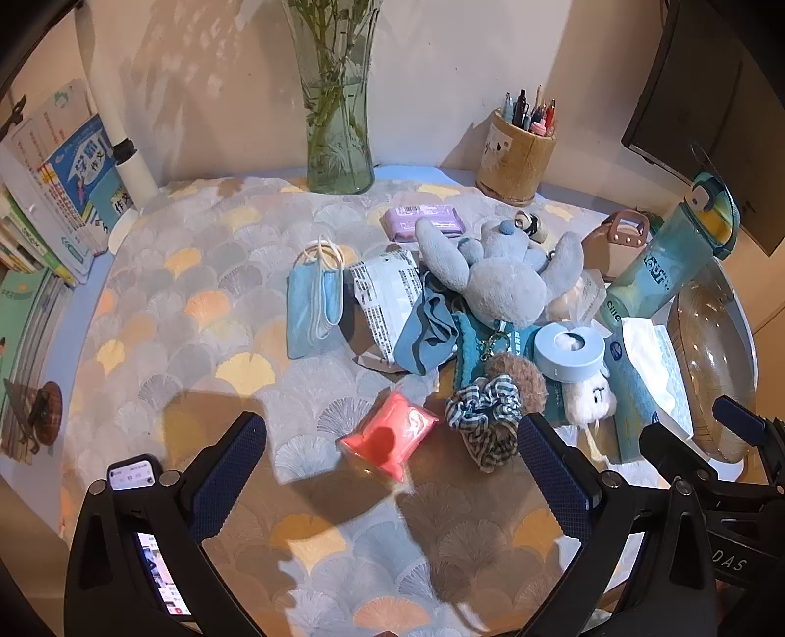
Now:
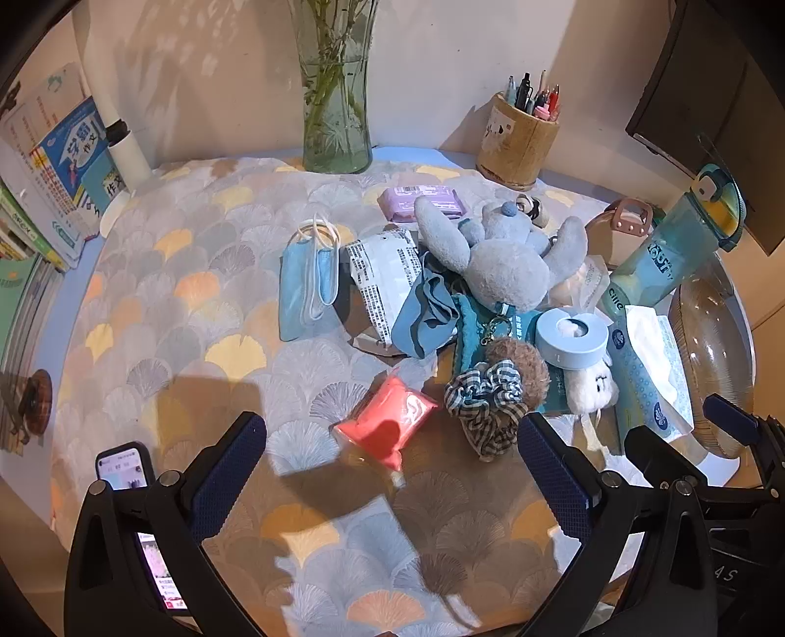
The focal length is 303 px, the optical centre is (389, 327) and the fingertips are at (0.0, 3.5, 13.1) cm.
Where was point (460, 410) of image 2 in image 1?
[460, 423]
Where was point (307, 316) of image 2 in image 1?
[314, 335]
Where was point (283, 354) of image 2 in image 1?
[291, 371]
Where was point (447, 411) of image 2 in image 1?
[448, 425]
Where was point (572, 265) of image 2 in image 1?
[569, 280]
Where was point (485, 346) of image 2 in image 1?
[484, 361]
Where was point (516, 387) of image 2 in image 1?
[514, 401]
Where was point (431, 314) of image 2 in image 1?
[432, 333]
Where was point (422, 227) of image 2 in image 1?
[423, 247]
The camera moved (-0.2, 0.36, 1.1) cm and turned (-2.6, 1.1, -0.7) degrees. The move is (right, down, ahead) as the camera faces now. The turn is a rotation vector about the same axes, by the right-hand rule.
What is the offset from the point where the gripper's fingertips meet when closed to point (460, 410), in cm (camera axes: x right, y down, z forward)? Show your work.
In image 1: (460, 423)
Lens distortion: small
Corrected for the turn = (460, 423) rotated by (2.6, -1.1, 0.7) degrees = (452, 409)
Shift in x = 452 - 460 = -8 px, too small to triangulate
Depth ~ 19.4 cm
Right of the camera ~ 4.8 cm
Down from the camera ~ 5.6 cm
From the fingertips = (right, down, depth) - fingertips = (4.8, 5.6, 19.4) - (0.0, 3.5, 13.1) = (4.8, 2.1, 6.3) cm
Between the fingers? no
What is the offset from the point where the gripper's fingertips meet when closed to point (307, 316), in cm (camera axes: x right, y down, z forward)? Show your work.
In image 1: (314, 335)
Lens distortion: small
Corrected for the turn = (314, 335) rotated by (2.6, -1.1, 0.7) degrees = (308, 320)
Shift in y = 320 - 316 = 4 px, too small to triangulate
Depth ~ 21.3 cm
Right of the camera = (x - centre x) * depth / focal length = (307 - 389) * 21.3 / 303 = -5.8 cm
Down from the camera = (y - centre y) * depth / focal length = (316 - 327) * 21.3 / 303 = -0.8 cm
From the fingertips = (right, down, depth) - fingertips = (-5.8, -0.8, 21.3) - (0.0, 3.5, 13.1) = (-5.8, -4.3, 8.2) cm
Between the fingers? no
